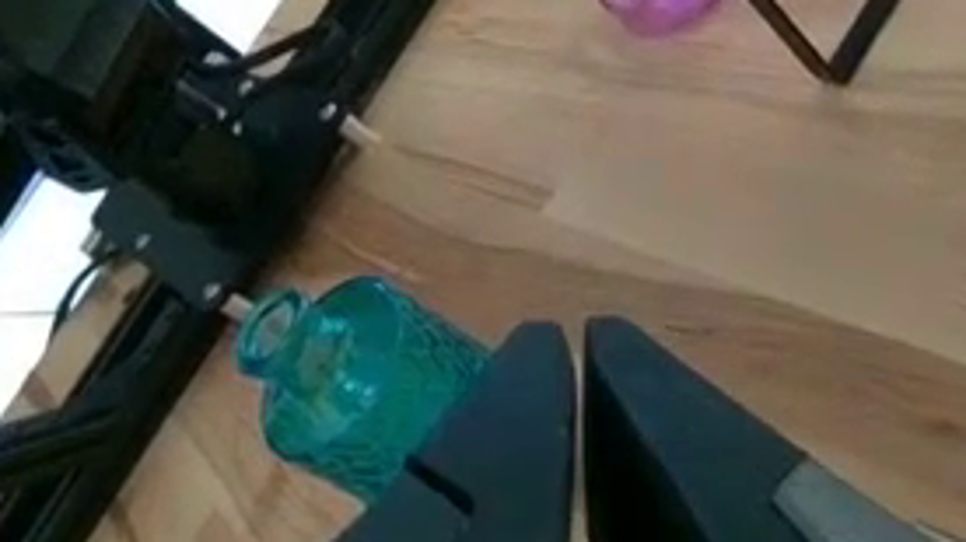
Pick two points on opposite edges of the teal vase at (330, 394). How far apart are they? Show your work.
Physical size ≈ 6.1 cm
Edge pixels: (286, 460), (399, 292)
Size in the image = sqrt((399 - 286)^2 + (460 - 292)^2) = 202 px
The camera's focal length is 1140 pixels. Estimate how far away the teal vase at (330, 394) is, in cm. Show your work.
Depth = focal length * physical size / size in the image = 1140 * 6.1 / 202 = 34.4 cm
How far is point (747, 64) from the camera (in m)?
0.423
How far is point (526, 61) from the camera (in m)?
0.524
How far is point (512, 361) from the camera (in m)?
0.094
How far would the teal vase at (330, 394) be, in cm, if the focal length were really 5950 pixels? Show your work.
Depth = focal length * physical size / size in the image = 5950 * 6.1 / 202 = 179.7 cm
